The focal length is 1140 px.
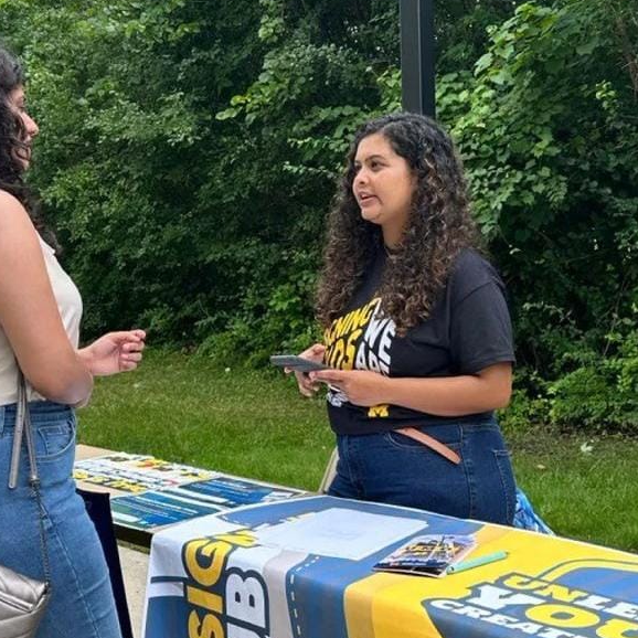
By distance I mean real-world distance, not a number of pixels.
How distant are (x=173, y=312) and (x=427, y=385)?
10.4 metres

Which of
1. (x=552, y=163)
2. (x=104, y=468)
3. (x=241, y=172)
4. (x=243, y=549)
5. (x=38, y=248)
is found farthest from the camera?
(x=241, y=172)

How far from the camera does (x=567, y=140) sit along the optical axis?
8.46 metres

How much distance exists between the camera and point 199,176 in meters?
12.0

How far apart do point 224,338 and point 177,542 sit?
361 inches

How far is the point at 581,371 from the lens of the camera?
25.8 feet

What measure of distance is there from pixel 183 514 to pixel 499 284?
8.95ft

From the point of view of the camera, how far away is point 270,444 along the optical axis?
7.35m

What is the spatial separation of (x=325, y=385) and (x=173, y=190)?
961cm

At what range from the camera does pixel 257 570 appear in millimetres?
2254

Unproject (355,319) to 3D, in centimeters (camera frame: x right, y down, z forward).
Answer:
(9, 0, 266)

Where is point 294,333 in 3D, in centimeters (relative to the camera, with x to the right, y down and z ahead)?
(-24, 14, 1095)

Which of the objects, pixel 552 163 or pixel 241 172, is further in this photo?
pixel 241 172

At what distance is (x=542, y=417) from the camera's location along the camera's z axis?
318 inches

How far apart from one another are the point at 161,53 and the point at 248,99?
2011mm

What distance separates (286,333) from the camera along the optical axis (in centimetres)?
1099

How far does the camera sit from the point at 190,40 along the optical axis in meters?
11.7

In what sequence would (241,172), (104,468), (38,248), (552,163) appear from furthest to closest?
(241,172)
(552,163)
(104,468)
(38,248)

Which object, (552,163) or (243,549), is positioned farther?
(552,163)

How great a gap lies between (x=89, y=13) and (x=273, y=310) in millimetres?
4417

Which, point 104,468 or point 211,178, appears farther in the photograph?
point 211,178

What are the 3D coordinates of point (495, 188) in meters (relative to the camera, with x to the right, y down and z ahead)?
(1.25, -0.93, 8.07)

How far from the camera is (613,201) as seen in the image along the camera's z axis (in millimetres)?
8155
